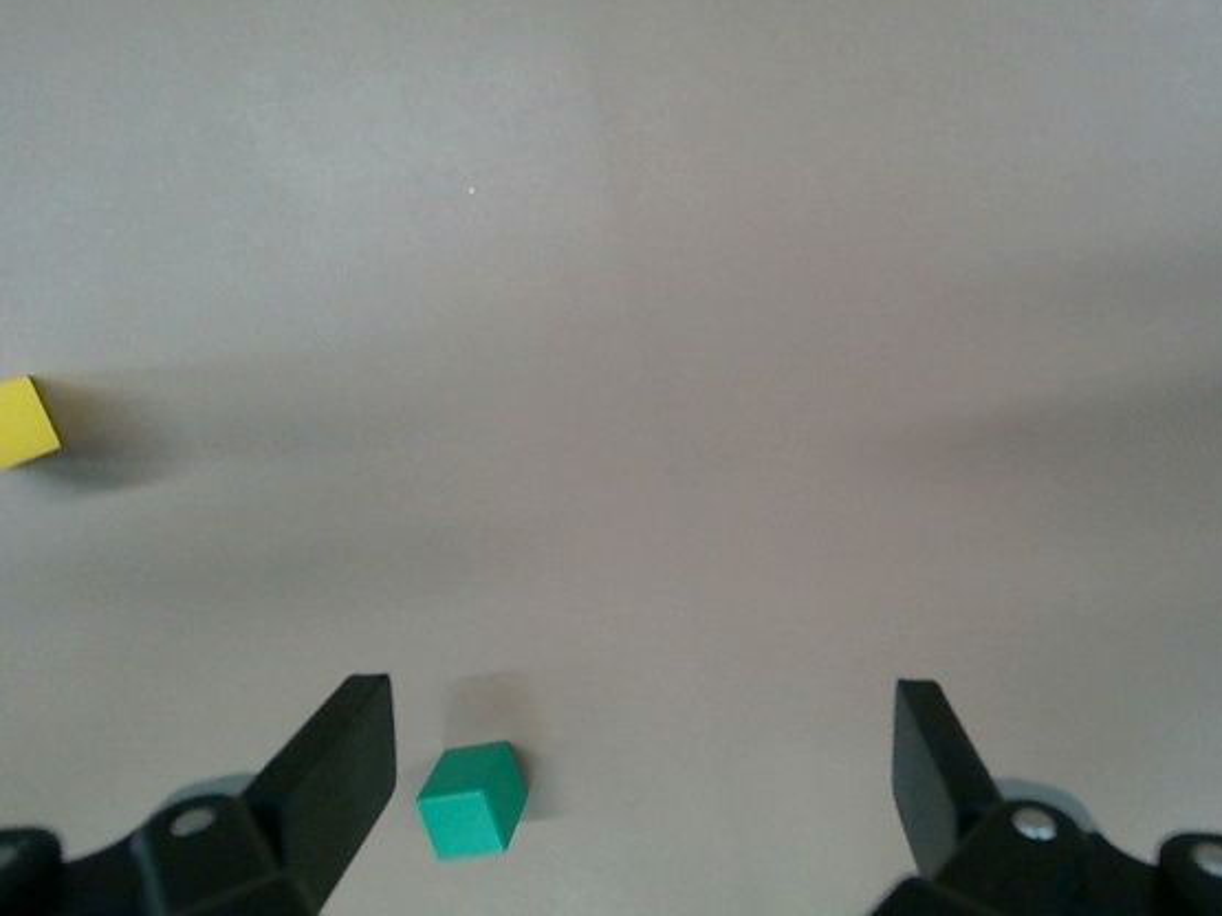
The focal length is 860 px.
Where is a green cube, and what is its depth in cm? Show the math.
Location: (474, 800)
Edges: (465, 747), (480, 855)
Size in the image = sqrt((480 - 465)^2 + (855 - 747)^2) = 109 px
Actual size ≈ 6.8 cm
Distance from the camera = focal length * actual size / size in the image = 860 * 6.8 / 109 = 53.7 cm
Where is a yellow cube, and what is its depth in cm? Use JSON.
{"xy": [27, 421], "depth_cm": 53.1}
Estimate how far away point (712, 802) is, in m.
0.582
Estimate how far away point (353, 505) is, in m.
0.545
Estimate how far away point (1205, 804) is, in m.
0.552
